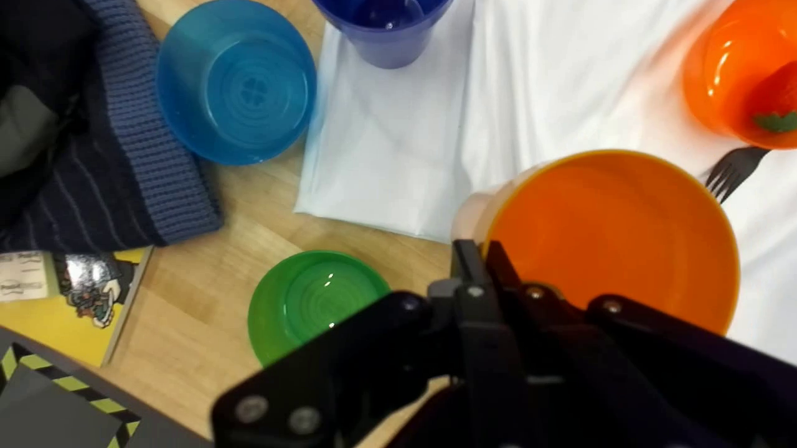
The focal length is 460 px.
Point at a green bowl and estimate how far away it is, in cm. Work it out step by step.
Pixel: (319, 285)
Endpoints: (248, 329), (361, 261)
Span in the image = sqrt((361 - 248)**2 + (329 - 261)**2) = 132 px
Actual span ~ 10.3 cm
Distance = focal length * actual span / span in the image = 460 * 10.3 / 132 = 35.9 cm
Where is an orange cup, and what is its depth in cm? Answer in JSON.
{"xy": [745, 45], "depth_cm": 34.6}
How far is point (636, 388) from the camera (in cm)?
8.3
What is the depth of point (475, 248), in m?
0.157
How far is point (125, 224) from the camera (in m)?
0.364
